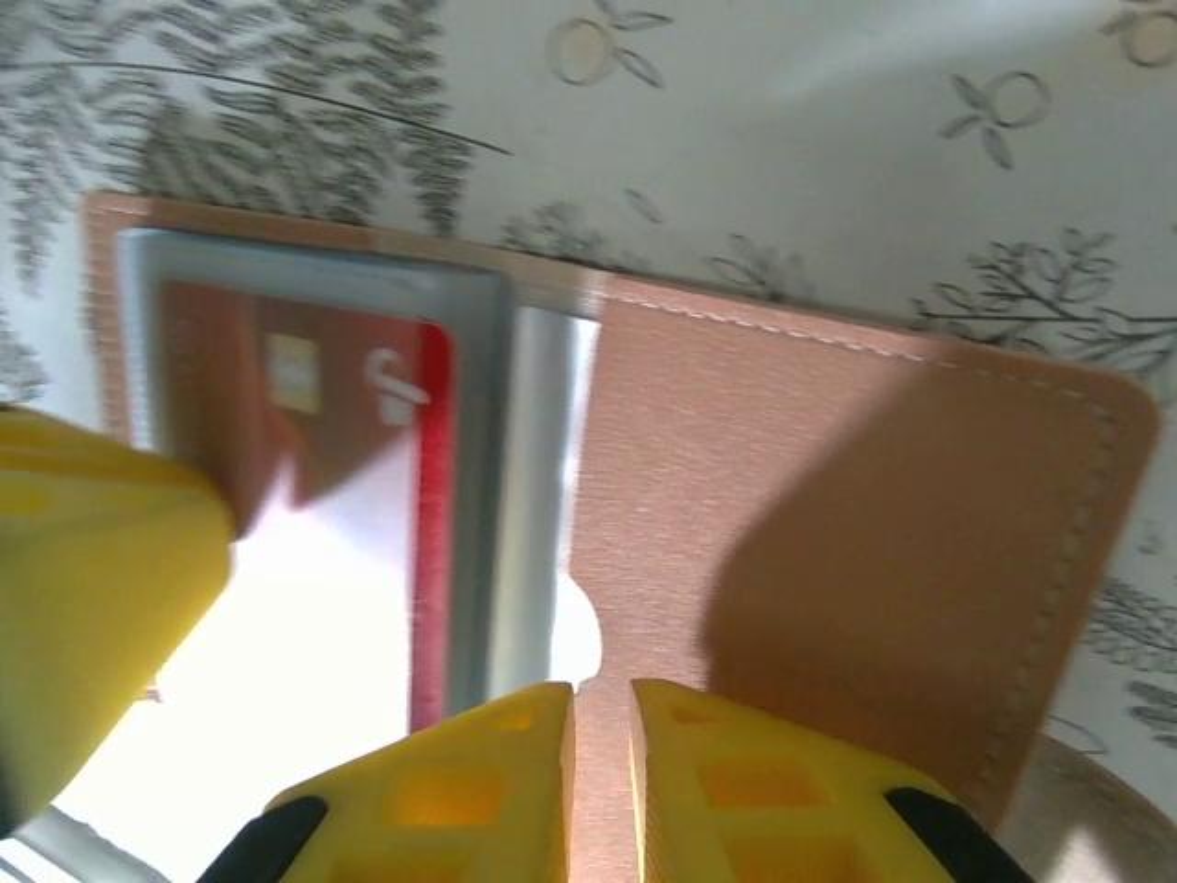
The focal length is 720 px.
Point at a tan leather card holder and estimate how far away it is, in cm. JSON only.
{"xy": [848, 525], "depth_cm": 8.8}
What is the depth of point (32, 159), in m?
0.134
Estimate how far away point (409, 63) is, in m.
0.102
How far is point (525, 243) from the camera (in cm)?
10.3
